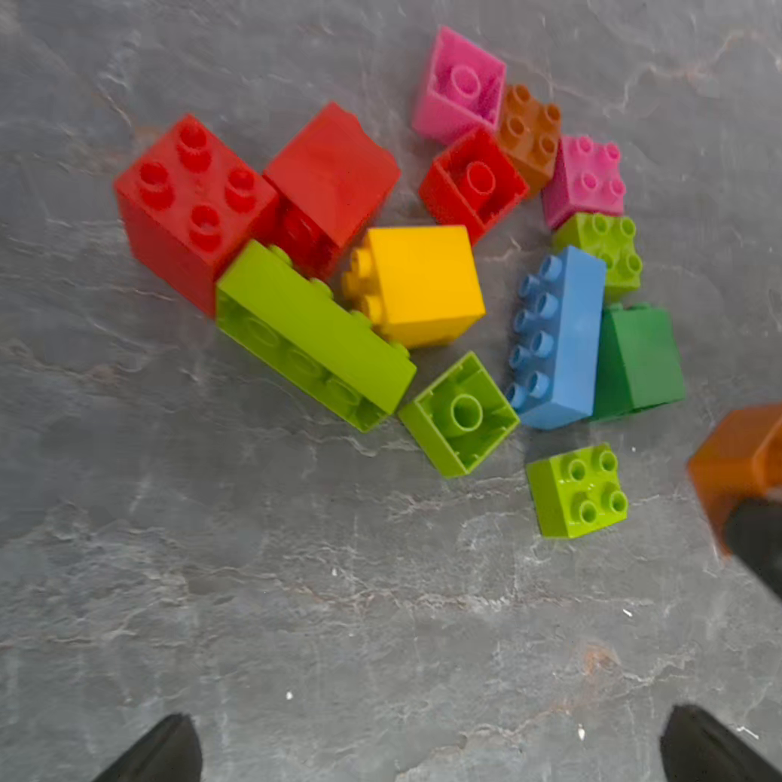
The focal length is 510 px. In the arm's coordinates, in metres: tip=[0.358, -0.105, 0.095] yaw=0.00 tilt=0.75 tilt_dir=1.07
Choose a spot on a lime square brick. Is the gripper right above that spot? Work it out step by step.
Lime square brick: pixel (578, 494)
Where the gripper would land: (319, 653)
Error right in the picture ~ 0.099 m
Error up in the picture ~ 0.054 m
Picture right, in the arm's axes = (cos(yaw), sin(yaw)) = (cos(0.00), sin(0.00)) = (1.000, 0.000)
Picture up, in the arm's axes = (-sin(yaw), cos(yaw)) = (0.000, 1.000)
Move = error right * picture right + error up * picture up = 0.099 * (1.000, 0.000) + 0.054 * (0.000, 1.000) = (0.099, 0.054) m
Goal = tip + move = (0.358, -0.105) + (0.099, 0.054) = (0.457, -0.051) m
Distance to move = sqrt(0.099**2 + 0.054**2) = 0.113 m
Lined up (within 0.02 m)? 0.113 >= 0.02, so no
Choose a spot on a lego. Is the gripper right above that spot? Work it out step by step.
Lego: pixel (197, 202)
Where the gripper would land: (319, 653)
Error right in the picture ~ -0.048 m
Error up in the picture ~ 0.122 m
Picture right, in the arm's axes = (cos(yaw), sin(yaw)) = (cos(0.00), sin(0.00)) = (1.000, 0.000)
Picture up, in the arm's axes = (-sin(yaw), cos(yaw)) = (0.000, 1.000)
Move = error right * picture right + error up * picture up = -0.048 * (1.000, 0.000) + 0.122 * (0.000, 1.000) = (-0.048, 0.122) m
Goal = tip + move = (0.358, -0.105) + (-0.048, 0.122) = (0.310, 0.017) m
Distance to move = sqrt((-0.048)**2 + 0.122**2) = 0.131 m
Lined up (within 0.02 m)? 0.131 >= 0.02, so no
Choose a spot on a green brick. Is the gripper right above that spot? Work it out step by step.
Green brick: pixel (282, 315)
Where the gripper would land: (319, 653)
Error right in the picture ~ -0.022 m
Error up in the picture ~ 0.100 m
Picture right, in the arm's axes = (cos(yaw), sin(yaw)) = (cos(0.00), sin(0.00)) = (1.000, 0.000)
Picture up, in the arm's axes = (-sin(yaw), cos(yaw)) = (0.000, 1.000)
Move = error right * picture right + error up * picture up = -0.022 * (1.000, 0.000) + 0.100 * (0.000, 1.000) = (-0.022, 0.100) m
Goal = tip + move = (0.358, -0.105) + (-0.022, 0.100) = (0.336, -0.005) m
Distance to move = sqrt((-0.022)**2 + 0.100**2) = 0.102 m
Lined up (within 0.02 m)? 0.102 >= 0.02, so no
